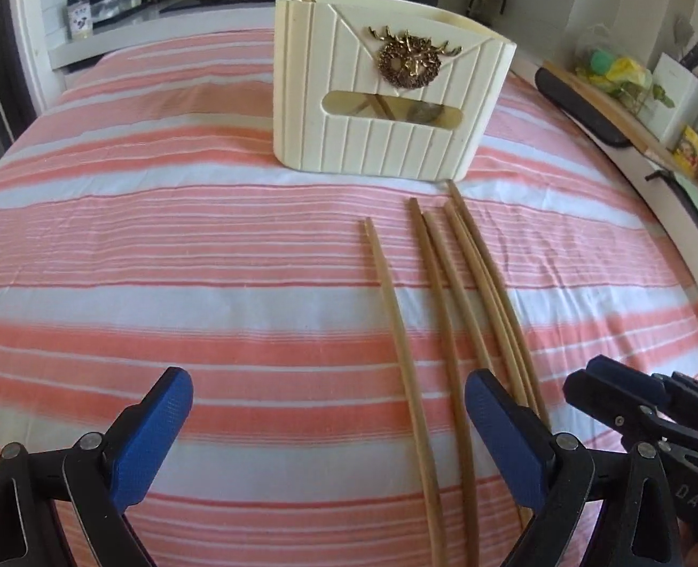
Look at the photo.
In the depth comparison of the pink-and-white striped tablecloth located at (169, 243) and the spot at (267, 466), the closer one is the spot at (267, 466).
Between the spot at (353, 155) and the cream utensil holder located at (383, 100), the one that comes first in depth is the cream utensil holder located at (383, 100).
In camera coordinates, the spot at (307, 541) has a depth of 10 cm.
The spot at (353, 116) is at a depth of 20 cm.
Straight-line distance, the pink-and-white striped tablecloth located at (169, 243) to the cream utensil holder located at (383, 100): 16 cm.
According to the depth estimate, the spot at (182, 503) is 10 cm from the camera.
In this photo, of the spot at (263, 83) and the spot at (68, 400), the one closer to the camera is the spot at (68, 400).
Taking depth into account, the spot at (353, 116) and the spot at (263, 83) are 19 cm apart.
